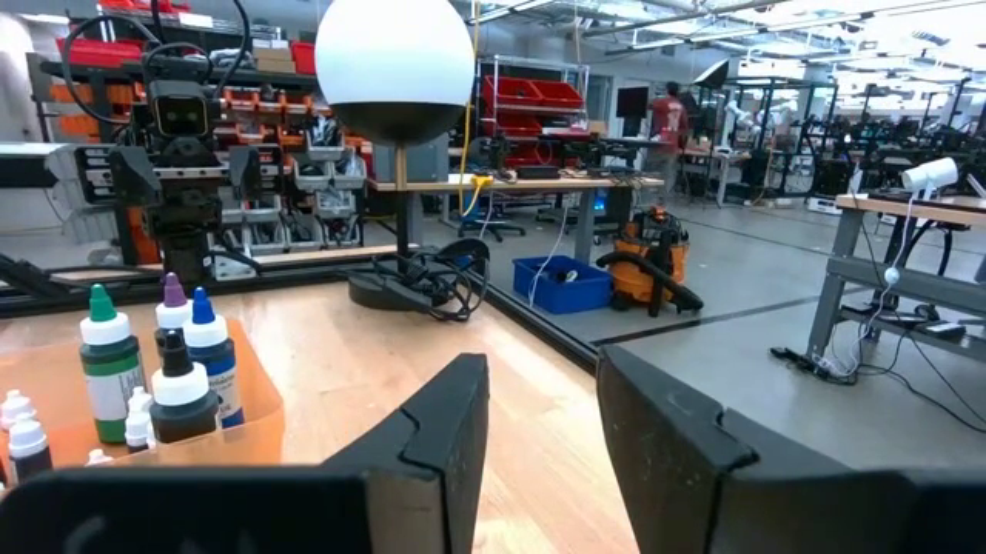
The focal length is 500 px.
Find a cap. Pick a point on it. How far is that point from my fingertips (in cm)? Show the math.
Where the fingertips would meet: pixel (543, 365), depth ≈ 10.9 cm
Cap: pixel (28, 439), depth ≈ 31.8 cm
Forward = object depth − fingertip depth = 31.8 − 10.9 = 20.9 cm
Right of the fingertips ≈ -31.0 cm
Down from the fingertips ≈ 8.3 cm
Total distance = √(forward² + right² + down²) = √(20.9² + (-31.0)² + 8.3²) = 38.3 cm
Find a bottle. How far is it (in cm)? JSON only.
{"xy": [111, 347], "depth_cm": 35.4}
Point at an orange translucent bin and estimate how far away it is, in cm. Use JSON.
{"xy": [39, 370], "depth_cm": 37.0}
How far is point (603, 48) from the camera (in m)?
4.993
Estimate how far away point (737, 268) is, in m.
3.890
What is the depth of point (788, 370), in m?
2.332
